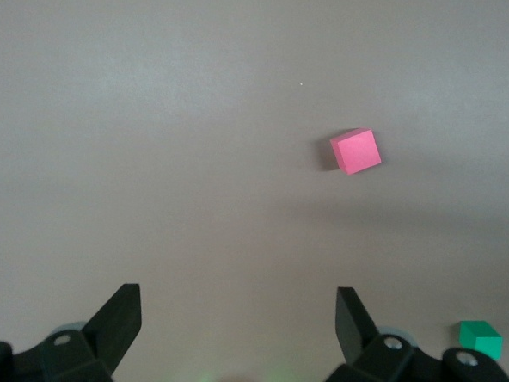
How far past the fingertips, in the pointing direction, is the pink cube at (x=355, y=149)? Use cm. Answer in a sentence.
Measured along the approach axis, the fingertips are short of the pink cube at (x=355, y=149) by 39.7 cm.
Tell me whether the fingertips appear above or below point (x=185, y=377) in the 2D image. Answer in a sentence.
The fingertips appear above point (x=185, y=377) in the 2D image.
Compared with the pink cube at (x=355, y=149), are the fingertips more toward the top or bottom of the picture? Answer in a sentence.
The fingertips are closer to the bottom edge than the pink cube at (x=355, y=149).
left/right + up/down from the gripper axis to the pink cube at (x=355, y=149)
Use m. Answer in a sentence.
The in-plane displacement from the gripper axis to the pink cube at (x=355, y=149) amounts to 0.168 m to the right and 0.077 m up.
